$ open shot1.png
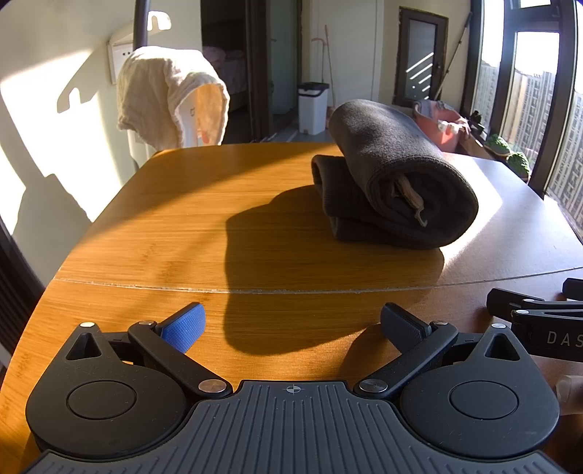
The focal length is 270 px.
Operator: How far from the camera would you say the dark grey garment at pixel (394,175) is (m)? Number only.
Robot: 0.168
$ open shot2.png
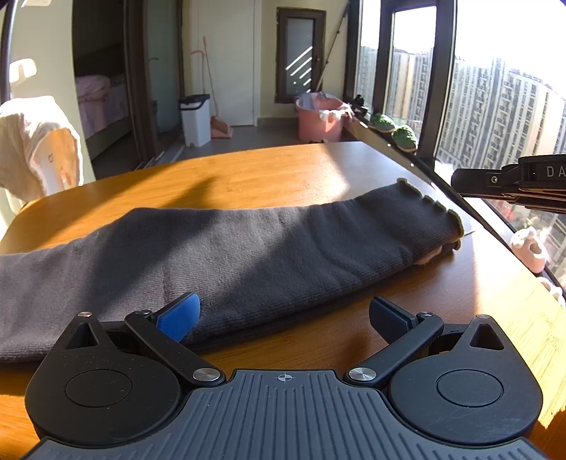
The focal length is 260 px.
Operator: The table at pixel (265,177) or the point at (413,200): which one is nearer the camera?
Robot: point at (413,200)
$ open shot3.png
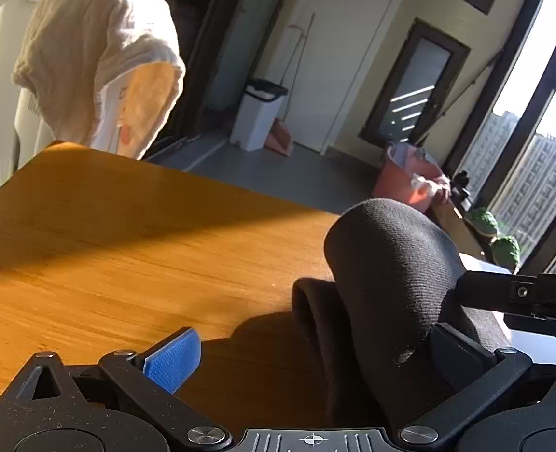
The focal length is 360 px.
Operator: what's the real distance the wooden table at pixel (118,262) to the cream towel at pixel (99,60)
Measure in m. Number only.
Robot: 0.213
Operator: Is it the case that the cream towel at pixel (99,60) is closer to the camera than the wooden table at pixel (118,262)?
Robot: No
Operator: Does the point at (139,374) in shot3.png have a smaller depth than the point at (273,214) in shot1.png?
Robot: Yes
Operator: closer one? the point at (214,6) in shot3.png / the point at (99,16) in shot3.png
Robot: point at (99,16) in shot3.png
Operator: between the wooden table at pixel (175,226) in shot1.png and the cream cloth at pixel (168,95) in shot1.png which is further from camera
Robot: cream cloth
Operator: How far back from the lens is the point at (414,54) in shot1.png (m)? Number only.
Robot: 1.780
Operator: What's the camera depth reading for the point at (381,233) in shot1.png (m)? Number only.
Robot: 0.198
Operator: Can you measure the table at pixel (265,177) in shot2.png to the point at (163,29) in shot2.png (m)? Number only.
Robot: 2.253
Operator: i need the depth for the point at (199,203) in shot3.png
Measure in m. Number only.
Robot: 0.301
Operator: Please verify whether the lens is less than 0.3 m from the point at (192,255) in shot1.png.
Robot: Yes
